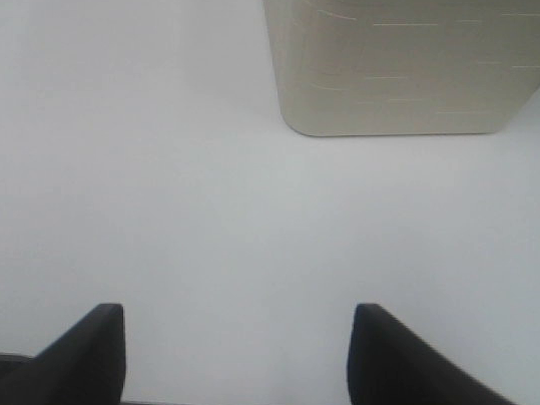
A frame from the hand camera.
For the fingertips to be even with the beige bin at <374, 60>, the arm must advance 28.4 centimetres.
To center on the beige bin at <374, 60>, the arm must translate right.
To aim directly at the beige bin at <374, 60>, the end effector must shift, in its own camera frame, up.
